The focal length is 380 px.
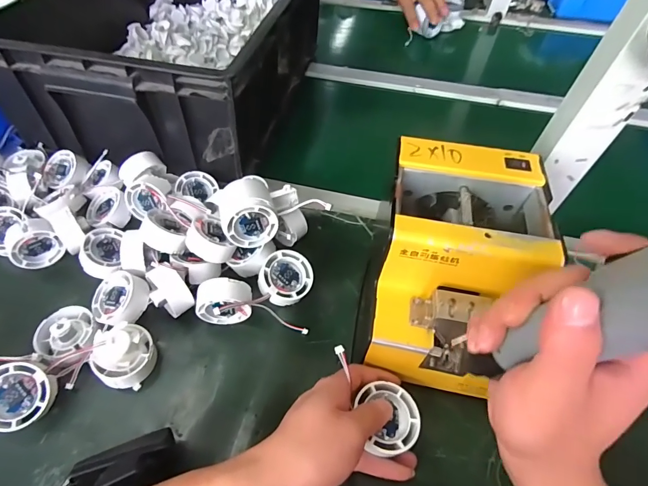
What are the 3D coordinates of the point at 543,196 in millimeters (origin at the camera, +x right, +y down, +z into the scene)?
(178, -38, 327)

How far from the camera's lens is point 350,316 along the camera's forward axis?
406mm

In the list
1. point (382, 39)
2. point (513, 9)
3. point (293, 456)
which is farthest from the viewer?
point (382, 39)

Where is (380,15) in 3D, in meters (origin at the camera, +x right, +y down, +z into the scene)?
(0.146, -0.609, 1.029)

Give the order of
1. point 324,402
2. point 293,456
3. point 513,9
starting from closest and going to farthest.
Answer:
point 293,456
point 324,402
point 513,9

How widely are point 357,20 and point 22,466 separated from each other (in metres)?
1.124

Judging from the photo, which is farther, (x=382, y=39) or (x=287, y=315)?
(x=382, y=39)

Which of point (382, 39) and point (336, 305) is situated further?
point (382, 39)

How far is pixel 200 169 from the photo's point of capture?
0.478m

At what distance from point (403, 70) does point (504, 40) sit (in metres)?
0.260

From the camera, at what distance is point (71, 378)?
0.335m

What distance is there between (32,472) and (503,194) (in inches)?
18.21

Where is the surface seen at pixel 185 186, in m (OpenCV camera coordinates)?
(-0.175, -0.071, 0.462)

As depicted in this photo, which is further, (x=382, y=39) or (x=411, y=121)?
(x=411, y=121)

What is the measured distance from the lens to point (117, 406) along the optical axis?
333mm

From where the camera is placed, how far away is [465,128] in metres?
1.064

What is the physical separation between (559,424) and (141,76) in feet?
1.518

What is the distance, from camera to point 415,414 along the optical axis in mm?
315

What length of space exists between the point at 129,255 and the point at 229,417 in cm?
19.2

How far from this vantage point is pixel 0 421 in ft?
0.968

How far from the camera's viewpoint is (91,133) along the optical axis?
49.2 centimetres

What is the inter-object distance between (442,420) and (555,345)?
211mm

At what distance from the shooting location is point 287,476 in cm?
24.0
